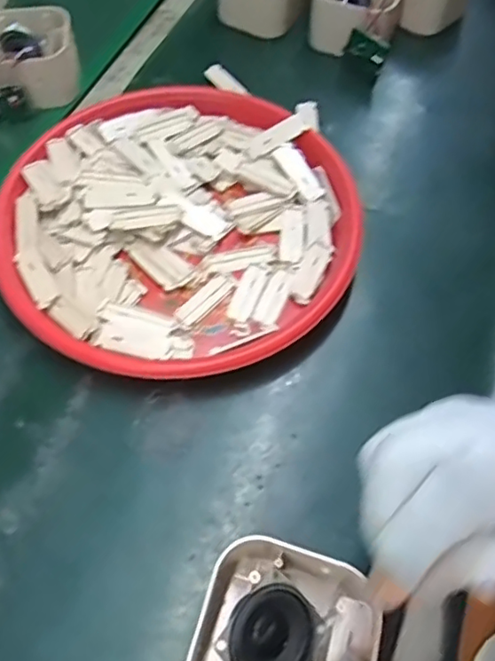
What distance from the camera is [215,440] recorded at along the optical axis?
1.351ft

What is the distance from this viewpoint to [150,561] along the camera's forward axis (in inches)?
14.75

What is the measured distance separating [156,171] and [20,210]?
0.386 feet

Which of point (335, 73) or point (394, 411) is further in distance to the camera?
point (335, 73)

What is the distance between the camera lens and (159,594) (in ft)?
1.200

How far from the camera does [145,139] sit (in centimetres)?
51.4

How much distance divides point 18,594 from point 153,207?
287mm

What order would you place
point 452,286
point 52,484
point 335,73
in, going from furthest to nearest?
point 335,73 → point 452,286 → point 52,484

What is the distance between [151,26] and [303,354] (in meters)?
0.442

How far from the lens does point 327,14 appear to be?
587 mm

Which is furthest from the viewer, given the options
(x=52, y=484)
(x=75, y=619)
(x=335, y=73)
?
(x=335, y=73)

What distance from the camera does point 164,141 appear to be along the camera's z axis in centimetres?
51.8

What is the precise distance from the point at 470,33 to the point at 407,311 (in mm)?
372

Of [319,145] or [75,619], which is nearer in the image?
[75,619]

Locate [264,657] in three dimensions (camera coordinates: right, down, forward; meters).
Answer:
(0.009, 0.171, 0.322)

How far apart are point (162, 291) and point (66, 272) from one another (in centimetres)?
7.6

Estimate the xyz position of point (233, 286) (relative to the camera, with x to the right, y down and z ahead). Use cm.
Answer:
(-1.1, -3.5, 46.5)

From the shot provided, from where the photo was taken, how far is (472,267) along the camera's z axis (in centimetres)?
49.3

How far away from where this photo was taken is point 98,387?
1.402 feet

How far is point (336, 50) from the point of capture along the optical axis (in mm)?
607

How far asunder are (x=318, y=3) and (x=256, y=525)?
51.1cm

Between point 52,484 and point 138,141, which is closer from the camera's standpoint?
point 52,484

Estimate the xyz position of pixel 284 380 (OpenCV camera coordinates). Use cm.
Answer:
(2.7, 3.6, 44.1)
